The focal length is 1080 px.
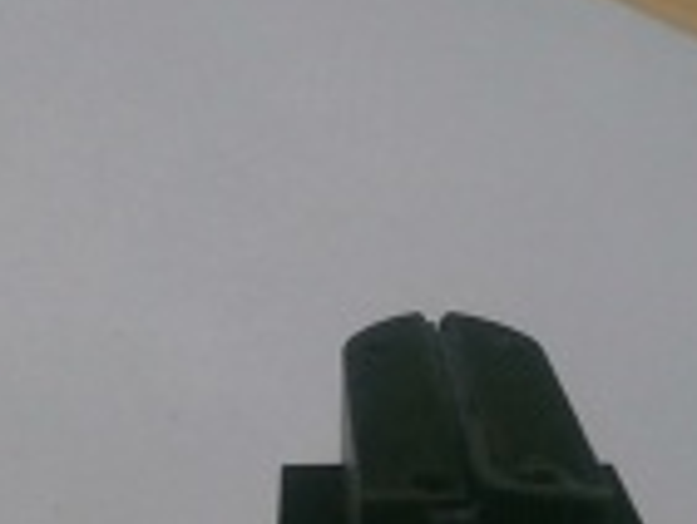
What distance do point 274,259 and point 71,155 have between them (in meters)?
0.064

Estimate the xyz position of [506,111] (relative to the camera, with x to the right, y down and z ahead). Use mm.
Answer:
(47, -45, 328)

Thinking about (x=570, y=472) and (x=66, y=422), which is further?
(x=66, y=422)

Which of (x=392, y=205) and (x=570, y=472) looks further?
(x=392, y=205)

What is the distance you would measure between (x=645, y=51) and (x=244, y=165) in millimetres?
149

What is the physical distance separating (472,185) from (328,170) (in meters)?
0.040

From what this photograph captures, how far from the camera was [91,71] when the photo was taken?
0.316 metres

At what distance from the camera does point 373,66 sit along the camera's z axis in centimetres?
33.7

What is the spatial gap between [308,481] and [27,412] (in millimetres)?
150

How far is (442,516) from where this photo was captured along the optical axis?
7.6cm

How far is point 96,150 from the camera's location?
0.291 meters

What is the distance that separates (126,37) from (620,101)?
15.3cm

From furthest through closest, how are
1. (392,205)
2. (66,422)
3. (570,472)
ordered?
(392,205) > (66,422) > (570,472)

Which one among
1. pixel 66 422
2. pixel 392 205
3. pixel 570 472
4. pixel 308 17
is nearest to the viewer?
pixel 570 472

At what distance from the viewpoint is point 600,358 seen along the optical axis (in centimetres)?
25.9

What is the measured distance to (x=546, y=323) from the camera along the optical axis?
26.5cm

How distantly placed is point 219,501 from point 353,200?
10.2 centimetres

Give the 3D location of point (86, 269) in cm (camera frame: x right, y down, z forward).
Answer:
(-6.3, 0.2, 25.8)

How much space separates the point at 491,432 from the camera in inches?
3.34

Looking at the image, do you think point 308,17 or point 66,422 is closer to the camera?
point 66,422

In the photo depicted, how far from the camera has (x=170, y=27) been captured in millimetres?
337

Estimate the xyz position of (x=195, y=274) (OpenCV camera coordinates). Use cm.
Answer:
(-3.8, 0.3, 26.2)

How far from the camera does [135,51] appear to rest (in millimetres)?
326
